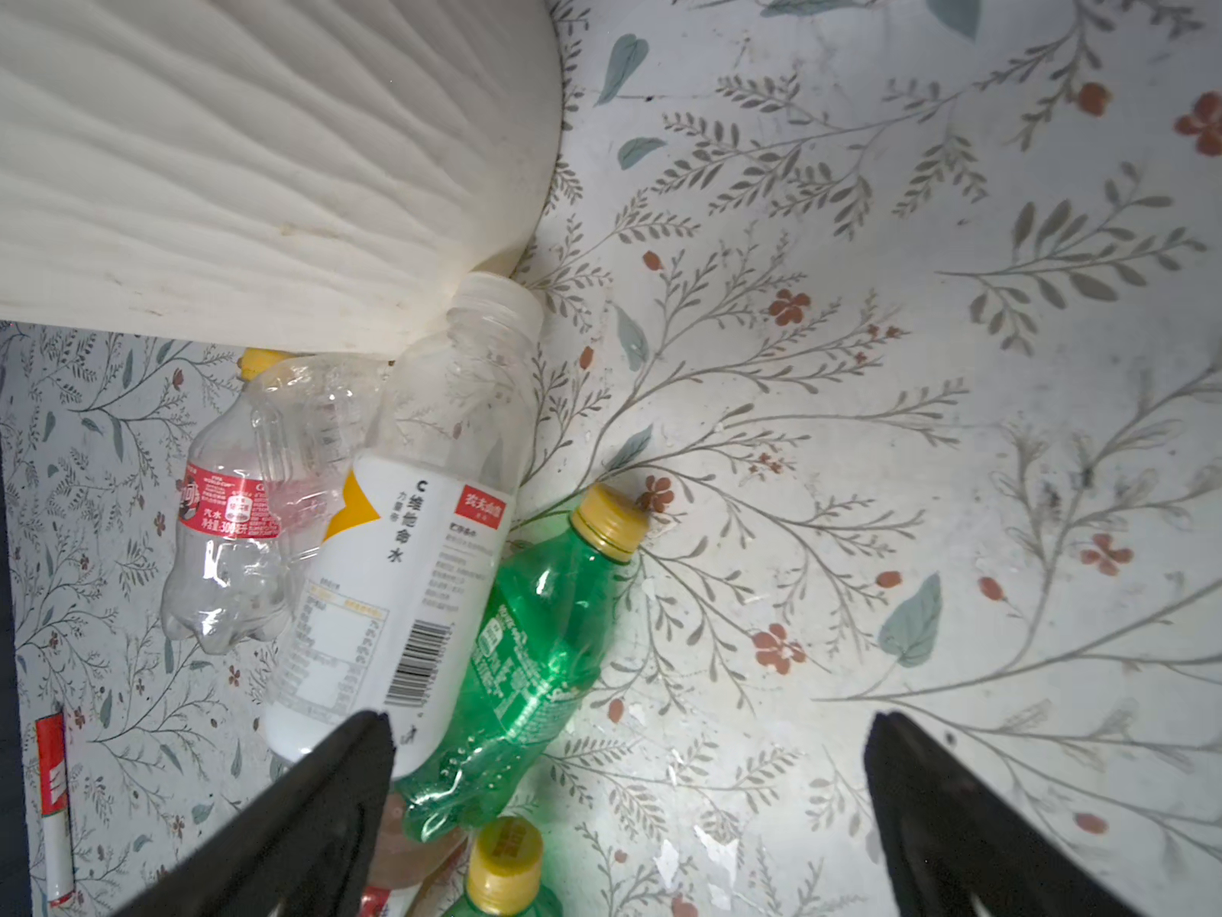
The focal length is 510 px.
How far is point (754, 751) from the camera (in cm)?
20.6
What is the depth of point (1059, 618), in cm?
16.6
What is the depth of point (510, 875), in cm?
20.5
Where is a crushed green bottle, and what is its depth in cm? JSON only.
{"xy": [542, 641], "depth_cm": 20.2}
